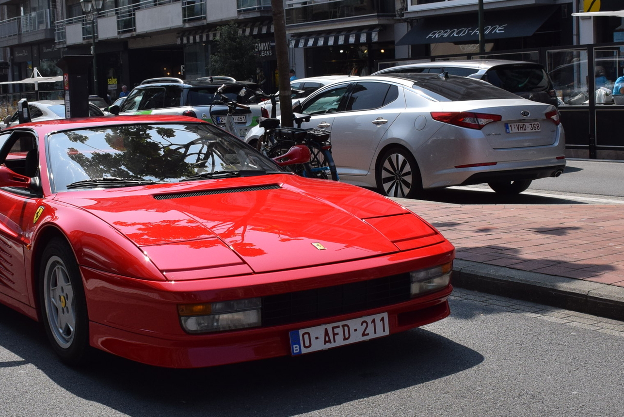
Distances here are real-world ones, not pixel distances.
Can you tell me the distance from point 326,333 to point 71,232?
1389 millimetres

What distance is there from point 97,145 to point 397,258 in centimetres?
214

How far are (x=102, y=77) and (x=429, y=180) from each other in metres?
44.8

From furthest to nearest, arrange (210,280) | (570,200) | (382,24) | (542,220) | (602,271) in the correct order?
1. (382,24)
2. (570,200)
3. (542,220)
4. (602,271)
5. (210,280)

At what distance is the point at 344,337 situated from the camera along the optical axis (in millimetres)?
4632

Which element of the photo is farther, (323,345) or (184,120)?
(184,120)

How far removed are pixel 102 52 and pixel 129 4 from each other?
4043 mm

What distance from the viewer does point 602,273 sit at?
626 centimetres

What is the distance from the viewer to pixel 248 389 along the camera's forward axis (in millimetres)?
4677

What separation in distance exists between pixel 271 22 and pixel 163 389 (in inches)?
1445

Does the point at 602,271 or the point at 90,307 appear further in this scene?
the point at 602,271

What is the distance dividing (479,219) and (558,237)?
124 cm

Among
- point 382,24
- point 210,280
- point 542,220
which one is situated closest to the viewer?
point 210,280

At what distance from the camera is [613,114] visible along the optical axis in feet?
56.8

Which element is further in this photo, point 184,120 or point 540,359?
point 184,120

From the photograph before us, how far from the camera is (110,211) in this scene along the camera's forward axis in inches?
196

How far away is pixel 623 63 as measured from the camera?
55.7 feet

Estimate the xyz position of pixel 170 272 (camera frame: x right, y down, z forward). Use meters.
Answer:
(-0.63, 0.29, 4.36)

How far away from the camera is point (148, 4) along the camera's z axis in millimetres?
47282

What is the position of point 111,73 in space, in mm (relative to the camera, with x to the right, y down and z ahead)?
(-10823, -7278, 52640)

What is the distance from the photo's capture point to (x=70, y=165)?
570cm

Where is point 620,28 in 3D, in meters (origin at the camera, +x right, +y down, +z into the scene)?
(8.46, -4.94, 27.23)

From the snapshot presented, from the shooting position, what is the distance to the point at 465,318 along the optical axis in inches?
233
